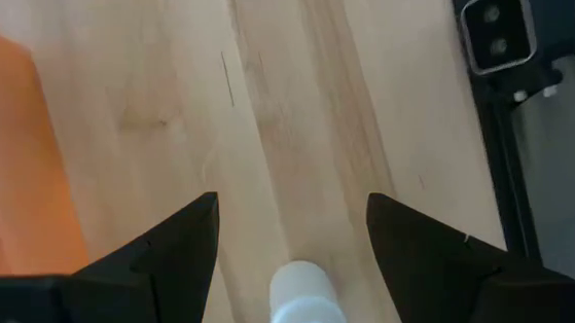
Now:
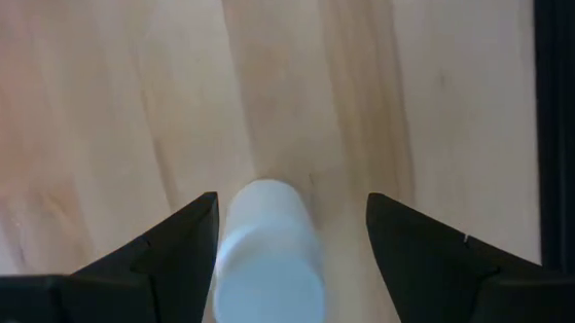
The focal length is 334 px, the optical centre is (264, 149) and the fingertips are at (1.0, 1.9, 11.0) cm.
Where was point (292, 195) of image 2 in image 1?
[319, 273]
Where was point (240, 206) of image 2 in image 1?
[278, 285]
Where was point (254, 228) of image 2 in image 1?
[296, 306]
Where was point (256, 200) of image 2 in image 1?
[291, 278]
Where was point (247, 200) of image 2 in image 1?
[284, 279]
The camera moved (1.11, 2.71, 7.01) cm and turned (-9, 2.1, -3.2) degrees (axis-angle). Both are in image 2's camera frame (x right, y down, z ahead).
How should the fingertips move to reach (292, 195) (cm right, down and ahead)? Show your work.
In image 1: (319, 273)
Lens distortion: small
Corrected for the turn = (319, 273) rotated by (9, -2.1, 3.2) degrees = (299, 218)
Disparity in y = 218 − 195 = 23 px
Pixels from centre = 218 − 149 = 69 px
Depth = (focal length × move down − pixels from centre × move ahead) / disparity = (334 × 2.71 − 69 × 7.01) / 23 = (905.14 − 483.69) / 23 = 421.45 / 23 = 18.3 cm
Right of the camera = (x − centre x) × depth / focal length = (292 − 264) × 18.3 / 334 = 1.5 cm
Down from the camera = (y − centre y) × depth / focal length = (195 − 149) × 18.3 / 334 = 2.5 cm
From the fingertips = (right, down, depth) − fingertips = (1.5, 2.5, 18.3) − (1.0, 1.9, 11.0) = (0.5, 0.6, 7.3) cm
Between the fingers? no
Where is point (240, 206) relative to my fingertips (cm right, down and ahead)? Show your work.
In image 1: (278, 285)
Lens distortion: small
Corrected for the turn = (278, 285) rotated by (9, -2.1, 3.2) degrees = (260, 227)
Disparity in y = 227 − 206 = 21 px
Pixels from centre = 227 − 149 = 78 px
Depth = (focal length × move down − pixels from centre × move ahead) / disparity = (334 × 2.71 − 78 × 7.01) / 21 = (905.14 − 546.78) / 21 = 358.36 / 21 = 17.1 cm
Right of the camera = (x − centre x) × depth / focal length = (240 − 264) × 17.1 / 334 = -1.2 cm
Down from the camera = (y − centre y) × depth / focal length = (206 − 149) × 17.1 / 334 = 2.9 cm
From the fingertips = (right, down, depth) − fingertips = (-1.2, 2.9, 17.1) − (1.0, 1.9, 11.0) = (-2.2, 1.0, 6.1) cm
Between the fingers? no
